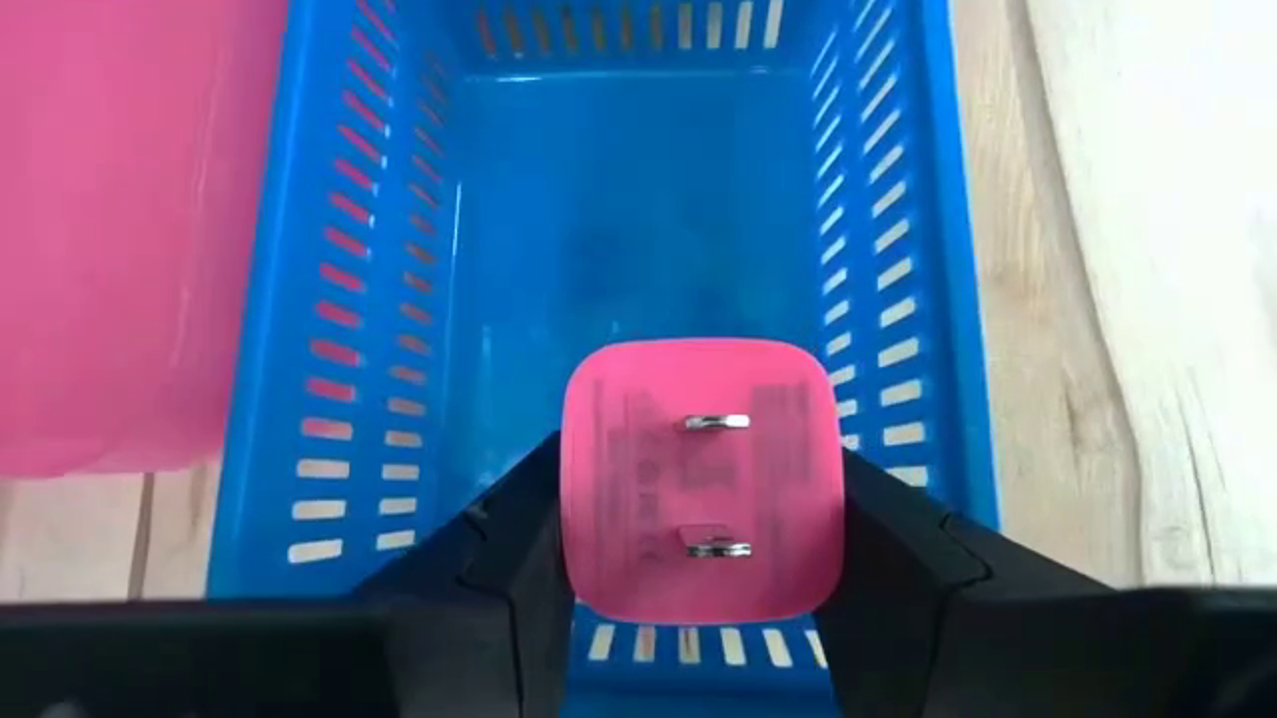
Q1. In the real world, how wide is the small pink block seen at column 667, row 487? No need to be exact. Reply in plain English.
A1. About 0.04 m across.

Q2. Could you estimate how far the blue basket seen at column 579, row 176 is from the camera? No need to be exact. Reply in plain English.
A2. It's roughly 0.16 m from the lens.

Q3. What is the distance between the camera and the small pink block seen at column 667, row 487? No need to be exact. Reply in plain English.
A3. I'd estimate 0.08 m.

Q4. So how far is the small pink block seen at column 667, row 487 from the blue basket seen at column 579, row 176? No need to be exact. Reply in plain English.
A4. About 0.10 m, straight-line.

